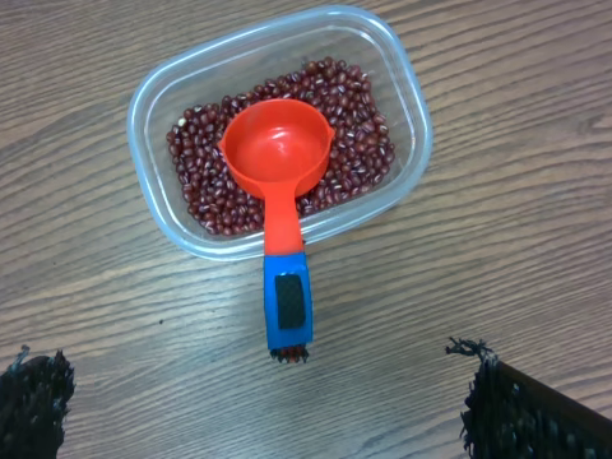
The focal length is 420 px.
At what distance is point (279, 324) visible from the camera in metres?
0.195

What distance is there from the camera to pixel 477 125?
0.305m

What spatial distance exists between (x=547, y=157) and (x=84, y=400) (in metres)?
0.372

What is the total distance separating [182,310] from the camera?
28.7 cm

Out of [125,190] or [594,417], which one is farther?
[125,190]

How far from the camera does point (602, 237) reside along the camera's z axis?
0.307m

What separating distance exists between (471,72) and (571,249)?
0.475 feet

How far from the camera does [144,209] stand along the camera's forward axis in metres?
0.289

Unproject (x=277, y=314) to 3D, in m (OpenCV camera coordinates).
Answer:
(-0.014, 0.040, 0.197)

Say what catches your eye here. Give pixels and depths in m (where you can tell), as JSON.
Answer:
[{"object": "clear tub", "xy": [412, 115]}, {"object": "scoop", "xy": [278, 191], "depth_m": 0.225}]

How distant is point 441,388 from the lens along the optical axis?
29.6 cm

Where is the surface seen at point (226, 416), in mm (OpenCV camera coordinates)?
(-56, 131, 286)

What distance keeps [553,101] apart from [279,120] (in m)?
0.201

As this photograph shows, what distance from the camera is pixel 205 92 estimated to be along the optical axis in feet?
0.817

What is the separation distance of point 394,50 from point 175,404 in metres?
0.267

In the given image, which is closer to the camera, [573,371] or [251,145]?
[251,145]

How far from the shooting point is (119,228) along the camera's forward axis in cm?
28.7

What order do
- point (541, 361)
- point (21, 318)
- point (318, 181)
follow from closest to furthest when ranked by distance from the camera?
point (318, 181) → point (21, 318) → point (541, 361)
